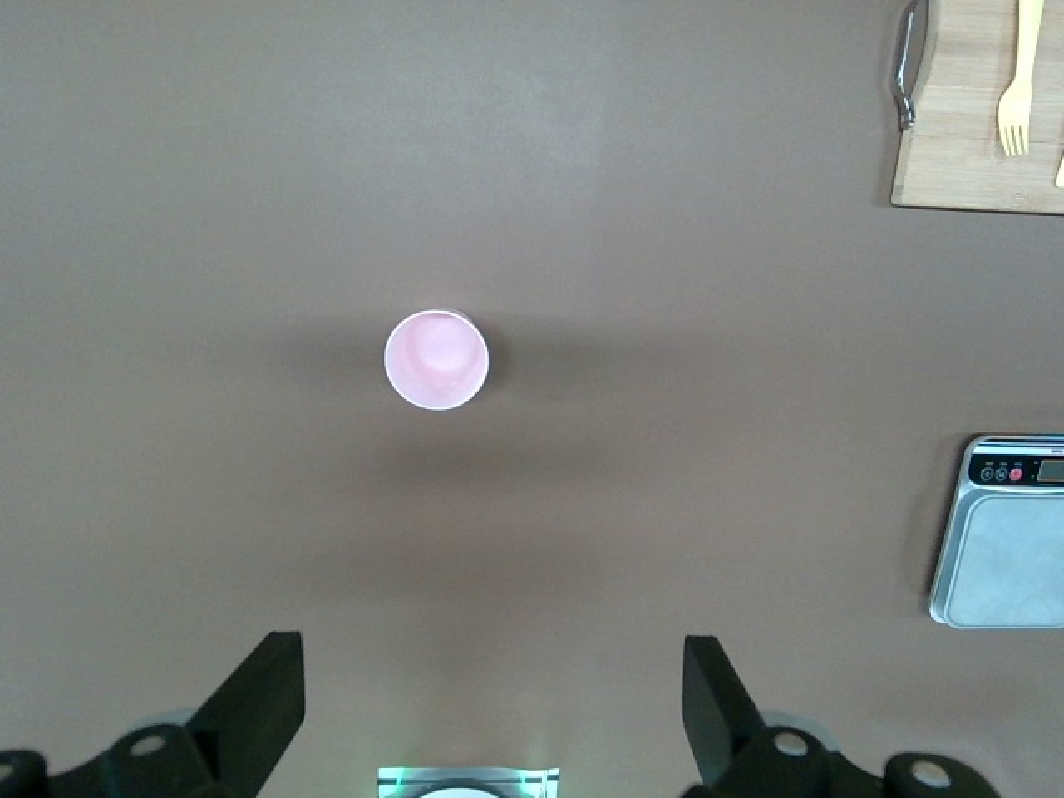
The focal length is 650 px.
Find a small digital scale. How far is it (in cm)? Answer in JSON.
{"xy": [999, 577], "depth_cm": 62.0}
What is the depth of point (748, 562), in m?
0.64
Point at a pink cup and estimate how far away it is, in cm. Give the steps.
Location: (434, 349)
Edge pixels: (384, 359), (487, 359)
Apparent span = 487 - 384 = 103 px
Real span ~ 8.2 cm
Depth = focal length * real span / apparent span = 650 * 8.2 / 103 = 51.7 cm
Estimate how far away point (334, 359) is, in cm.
55.4
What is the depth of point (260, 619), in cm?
62.1
